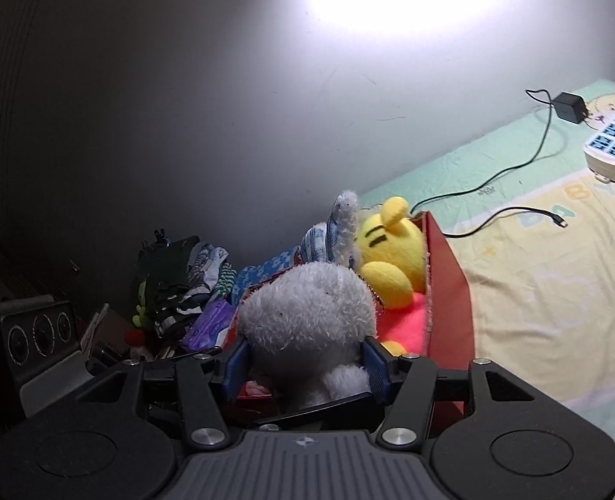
- How far off is the yellow plush bear seen at (390,250) from whoever took this picture?
A: 5 inches
B: 22 inches
C: 45 inches
D: 11 inches
- D: 11 inches
- Depth of the open red cardboard box seen at (447,285) from the viewer?
A: 11 inches
B: 24 inches
- A: 11 inches
- Is the spot at (481,219) nearer to the point the photo was taken from than the yellow bedsheet seen at (547,285)?
A: No
B: Yes
- A: No
- For this image, is the camera closer to the spot at (416,90) or not, when compared with the spot at (486,347)?
A: Yes
B: No
- B: No
- How far is the yellow bedsheet seen at (547,285) to the open red cardboard box seen at (447,285)?
A: 8 inches
B: 4 inches
C: 5 inches
D: 3 inches
- C: 5 inches
- camera to the spot at (346,329) distance pls
(in inches) A rough figure will do.
- 5 inches
- From the camera's point of view, how much farther is the spot at (142,107) than the spot at (525,99)?
A: 3 inches
B: 10 inches
C: 17 inches
D: 6 inches
- B: 10 inches
- If I drew a straight line from the yellow plush bear seen at (390,250) to the spot at (525,99), how long would it be?
A: 15 inches
B: 10 inches
C: 22 inches
D: 32 inches
- C: 22 inches
